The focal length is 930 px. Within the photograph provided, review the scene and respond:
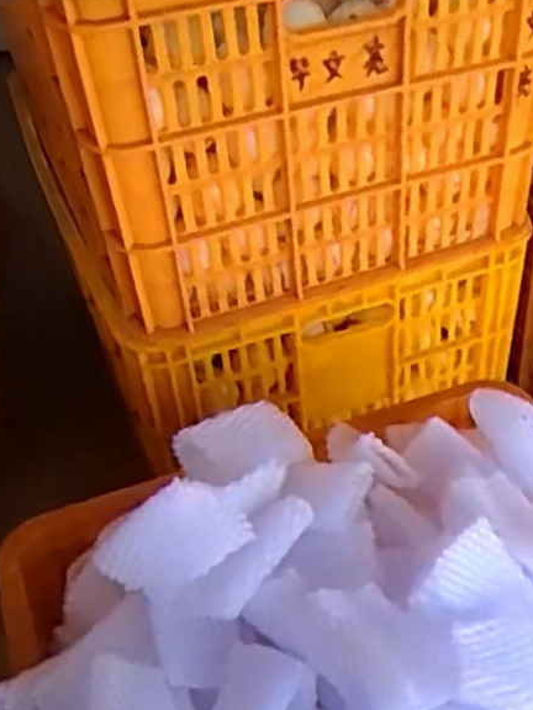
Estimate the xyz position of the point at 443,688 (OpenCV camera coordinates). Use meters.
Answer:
(0.095, 0.179, 0.482)

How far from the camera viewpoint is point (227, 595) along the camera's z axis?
53.1cm

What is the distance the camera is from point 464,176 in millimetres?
847

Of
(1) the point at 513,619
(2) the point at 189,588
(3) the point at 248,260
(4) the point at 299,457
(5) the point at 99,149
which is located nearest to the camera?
(1) the point at 513,619

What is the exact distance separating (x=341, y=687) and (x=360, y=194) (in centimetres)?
44.9

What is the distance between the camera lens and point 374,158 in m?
0.803

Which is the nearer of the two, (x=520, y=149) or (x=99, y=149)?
(x=99, y=149)

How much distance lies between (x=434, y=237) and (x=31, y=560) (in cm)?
46.9

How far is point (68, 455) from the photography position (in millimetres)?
1151

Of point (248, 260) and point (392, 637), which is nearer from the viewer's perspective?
point (392, 637)

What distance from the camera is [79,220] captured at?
0.952 metres

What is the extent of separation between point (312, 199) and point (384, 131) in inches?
3.39

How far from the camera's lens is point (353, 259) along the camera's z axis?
34.03 inches

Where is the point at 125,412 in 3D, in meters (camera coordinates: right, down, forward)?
(-0.164, 0.068, 1.112)

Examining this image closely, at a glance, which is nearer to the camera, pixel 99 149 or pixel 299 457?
pixel 299 457

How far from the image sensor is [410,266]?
0.879 m

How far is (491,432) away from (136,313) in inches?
13.50

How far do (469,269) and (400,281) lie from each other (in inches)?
3.01

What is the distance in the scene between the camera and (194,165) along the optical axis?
76.7 cm

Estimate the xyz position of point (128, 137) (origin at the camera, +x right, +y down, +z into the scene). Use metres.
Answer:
(-0.100, -0.160, 0.710)

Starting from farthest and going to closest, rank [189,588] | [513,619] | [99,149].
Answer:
1. [99,149]
2. [189,588]
3. [513,619]

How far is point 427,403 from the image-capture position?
74.4cm

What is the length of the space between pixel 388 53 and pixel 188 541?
0.429 meters
